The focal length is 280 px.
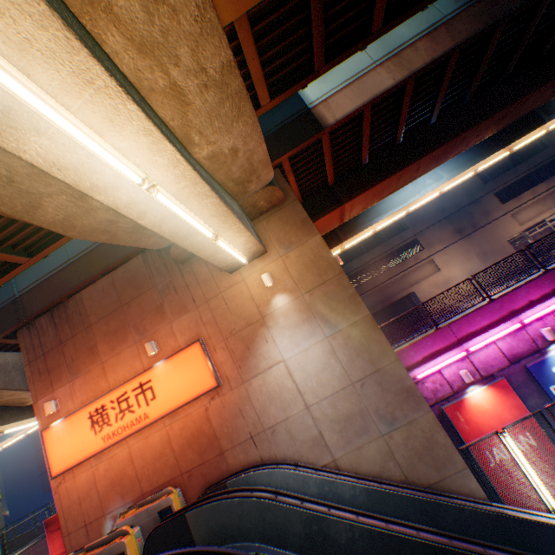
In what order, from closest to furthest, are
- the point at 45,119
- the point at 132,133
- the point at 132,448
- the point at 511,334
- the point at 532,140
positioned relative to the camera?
the point at 45,119
the point at 132,133
the point at 132,448
the point at 511,334
the point at 532,140

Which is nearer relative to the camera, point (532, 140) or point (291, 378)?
point (291, 378)

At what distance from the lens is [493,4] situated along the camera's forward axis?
9.55 m

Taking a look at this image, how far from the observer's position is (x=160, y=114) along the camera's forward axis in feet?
14.1

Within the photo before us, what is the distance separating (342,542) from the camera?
17.5 ft

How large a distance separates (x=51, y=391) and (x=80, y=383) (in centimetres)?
128

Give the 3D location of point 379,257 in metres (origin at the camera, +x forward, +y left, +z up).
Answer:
(33.06, -12.14, 2.43)

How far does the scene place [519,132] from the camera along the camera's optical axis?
17.0 meters

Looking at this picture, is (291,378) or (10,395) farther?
(10,395)

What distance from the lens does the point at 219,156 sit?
5.75m

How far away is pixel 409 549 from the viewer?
200 inches

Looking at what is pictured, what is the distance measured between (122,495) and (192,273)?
24.6 feet

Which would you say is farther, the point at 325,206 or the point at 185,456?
the point at 325,206

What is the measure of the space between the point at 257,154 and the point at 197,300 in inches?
212

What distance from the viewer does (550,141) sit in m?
31.4

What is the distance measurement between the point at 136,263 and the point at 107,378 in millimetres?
4265

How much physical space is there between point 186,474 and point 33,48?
10258mm

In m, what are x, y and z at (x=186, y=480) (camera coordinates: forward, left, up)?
(8.59, 2.80, -6.29)

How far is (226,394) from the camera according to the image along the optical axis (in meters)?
8.84

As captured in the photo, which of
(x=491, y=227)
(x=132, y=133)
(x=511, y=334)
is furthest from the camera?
(x=491, y=227)

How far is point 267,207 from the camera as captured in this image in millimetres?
9625

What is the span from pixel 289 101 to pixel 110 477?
14.6 meters

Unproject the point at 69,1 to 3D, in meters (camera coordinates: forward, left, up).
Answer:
(2.85, 2.13, 2.83)
